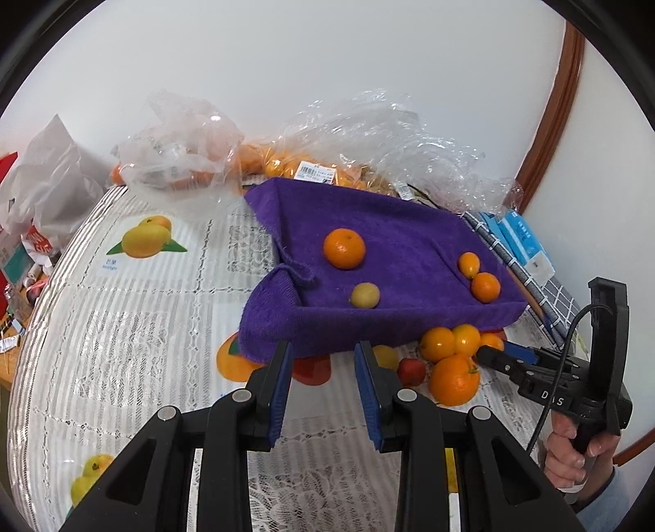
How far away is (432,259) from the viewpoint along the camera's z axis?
0.314 meters

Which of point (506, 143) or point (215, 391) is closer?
point (215, 391)

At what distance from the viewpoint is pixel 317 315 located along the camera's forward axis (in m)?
0.161

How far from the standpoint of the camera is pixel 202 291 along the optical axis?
19.0 centimetres

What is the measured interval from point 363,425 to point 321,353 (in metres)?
0.061

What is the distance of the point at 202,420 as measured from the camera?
6.3cm

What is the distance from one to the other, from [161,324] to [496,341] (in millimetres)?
305

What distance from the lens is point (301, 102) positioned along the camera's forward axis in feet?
1.158

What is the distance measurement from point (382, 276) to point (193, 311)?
18.5 centimetres

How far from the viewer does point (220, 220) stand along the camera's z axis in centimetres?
25.9

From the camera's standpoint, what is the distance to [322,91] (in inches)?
13.60

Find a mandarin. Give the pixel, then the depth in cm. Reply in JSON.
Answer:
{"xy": [344, 249], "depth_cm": 23.1}

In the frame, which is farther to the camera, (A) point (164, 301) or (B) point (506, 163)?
(B) point (506, 163)

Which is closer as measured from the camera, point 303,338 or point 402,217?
point 303,338

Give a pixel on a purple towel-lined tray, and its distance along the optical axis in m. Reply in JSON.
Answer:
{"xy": [409, 327], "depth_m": 0.193}

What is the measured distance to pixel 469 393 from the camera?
154 mm

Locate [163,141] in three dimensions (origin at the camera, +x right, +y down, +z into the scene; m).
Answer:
(-0.181, -0.161, 0.209)

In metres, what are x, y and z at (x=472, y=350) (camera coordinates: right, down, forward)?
(0.136, 0.061, 0.195)

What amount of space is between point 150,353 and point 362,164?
41.5 cm

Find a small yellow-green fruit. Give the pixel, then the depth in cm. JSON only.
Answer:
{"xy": [364, 296], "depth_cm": 20.6}
